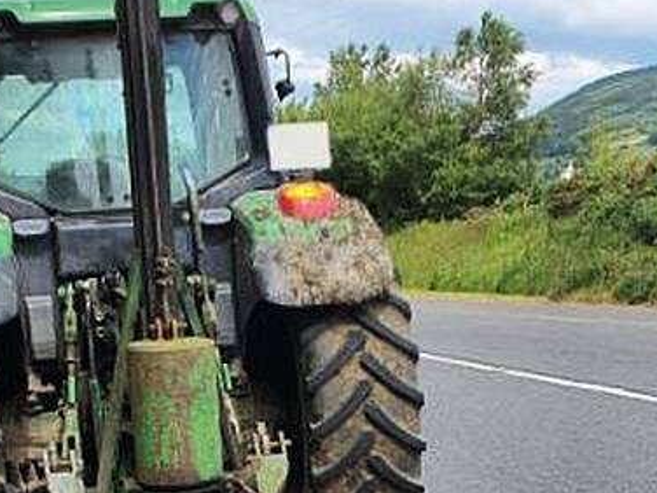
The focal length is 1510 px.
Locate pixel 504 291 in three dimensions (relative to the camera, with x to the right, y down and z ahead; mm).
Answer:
(4153, 1060, 35990)

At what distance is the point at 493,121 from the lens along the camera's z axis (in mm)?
58310

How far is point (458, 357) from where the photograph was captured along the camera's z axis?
668 inches

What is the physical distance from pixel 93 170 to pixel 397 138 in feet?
163

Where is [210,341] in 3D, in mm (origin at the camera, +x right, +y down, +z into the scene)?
(-429, 346, 5486)

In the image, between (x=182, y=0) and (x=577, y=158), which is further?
(x=577, y=158)

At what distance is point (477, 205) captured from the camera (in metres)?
54.3

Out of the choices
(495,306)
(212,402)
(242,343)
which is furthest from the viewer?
(495,306)

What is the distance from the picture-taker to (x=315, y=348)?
614 centimetres

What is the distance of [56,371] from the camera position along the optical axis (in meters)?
6.45

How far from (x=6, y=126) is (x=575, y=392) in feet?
23.8

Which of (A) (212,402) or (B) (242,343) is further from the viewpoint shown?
(B) (242,343)

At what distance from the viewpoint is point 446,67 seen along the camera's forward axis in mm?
60652

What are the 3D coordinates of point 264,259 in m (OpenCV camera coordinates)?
(-0.26, 0.05, 6.05)

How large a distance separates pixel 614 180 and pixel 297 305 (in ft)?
101

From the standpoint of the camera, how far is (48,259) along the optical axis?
21.5ft

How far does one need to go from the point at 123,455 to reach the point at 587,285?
86.7 ft

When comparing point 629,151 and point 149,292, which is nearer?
point 149,292

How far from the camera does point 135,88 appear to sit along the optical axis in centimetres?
531

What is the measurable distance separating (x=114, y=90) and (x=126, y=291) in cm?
137

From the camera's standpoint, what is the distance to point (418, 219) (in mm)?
55653

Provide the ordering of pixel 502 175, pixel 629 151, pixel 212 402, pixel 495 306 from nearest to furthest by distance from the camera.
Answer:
1. pixel 212 402
2. pixel 495 306
3. pixel 629 151
4. pixel 502 175

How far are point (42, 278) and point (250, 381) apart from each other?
1.01 metres
